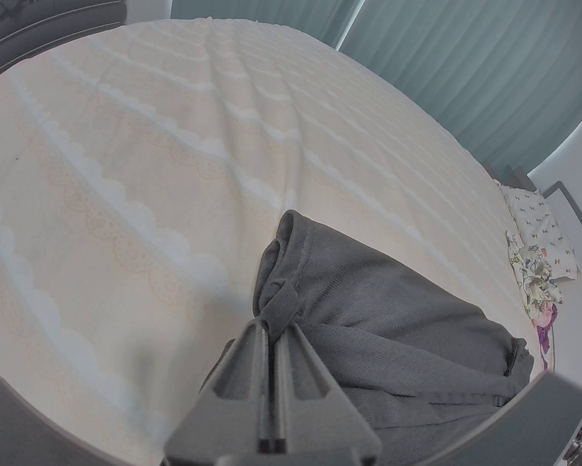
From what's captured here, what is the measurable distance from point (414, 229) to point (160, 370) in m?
0.254

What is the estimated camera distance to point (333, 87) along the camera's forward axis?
0.354 meters

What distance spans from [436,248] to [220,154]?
25.7 cm

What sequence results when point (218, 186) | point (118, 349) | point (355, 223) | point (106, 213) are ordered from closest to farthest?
point (118, 349)
point (106, 213)
point (218, 186)
point (355, 223)

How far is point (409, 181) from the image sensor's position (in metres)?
0.270

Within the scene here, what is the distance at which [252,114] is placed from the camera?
0.187m

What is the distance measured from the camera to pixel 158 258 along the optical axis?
9.5 cm

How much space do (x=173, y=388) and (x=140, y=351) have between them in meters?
0.023

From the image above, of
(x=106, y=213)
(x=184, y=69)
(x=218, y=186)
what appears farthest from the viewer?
(x=184, y=69)

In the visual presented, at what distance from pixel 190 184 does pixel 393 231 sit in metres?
0.187

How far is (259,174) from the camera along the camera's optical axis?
154 millimetres

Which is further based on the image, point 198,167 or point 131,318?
point 198,167

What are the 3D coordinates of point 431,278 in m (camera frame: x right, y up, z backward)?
(0.147, -0.048, -0.185)

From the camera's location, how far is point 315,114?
0.811 ft

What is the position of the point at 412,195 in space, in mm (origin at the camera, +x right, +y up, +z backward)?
(168, 49, -250)

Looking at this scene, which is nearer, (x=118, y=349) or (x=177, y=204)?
(x=118, y=349)

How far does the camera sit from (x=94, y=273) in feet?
0.246

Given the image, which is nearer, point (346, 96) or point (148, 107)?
point (148, 107)

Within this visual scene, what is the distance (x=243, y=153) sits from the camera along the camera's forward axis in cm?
15.6

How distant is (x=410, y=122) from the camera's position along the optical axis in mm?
494

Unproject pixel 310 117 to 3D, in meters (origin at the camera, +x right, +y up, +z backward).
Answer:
(0.028, 0.149, -0.236)

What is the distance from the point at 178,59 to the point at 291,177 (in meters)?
0.270

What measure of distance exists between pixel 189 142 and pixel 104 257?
10.8 cm
